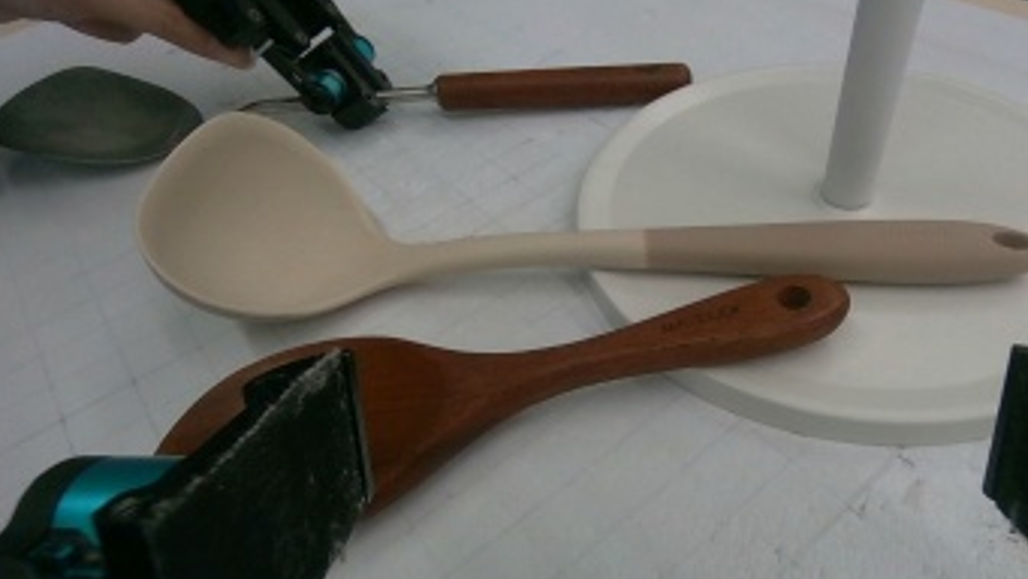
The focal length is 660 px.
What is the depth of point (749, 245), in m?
0.218
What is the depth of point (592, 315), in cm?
23.6
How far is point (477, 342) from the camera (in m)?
0.231
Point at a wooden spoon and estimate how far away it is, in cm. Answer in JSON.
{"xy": [438, 393], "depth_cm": 19.2}
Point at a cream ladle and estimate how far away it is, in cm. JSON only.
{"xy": [266, 245], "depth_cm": 23.8}
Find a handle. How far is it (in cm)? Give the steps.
Pixel: (607, 82)
Endpoints: (438, 93), (688, 82)
Apparent span = √((688 - 438)² + (93 - 82)²) = 250 px
Actual span ≈ 12.2 cm
Distance from the camera = focal length · actual span / apparent span = 660 · 12.2 / 250 = 32.2 cm
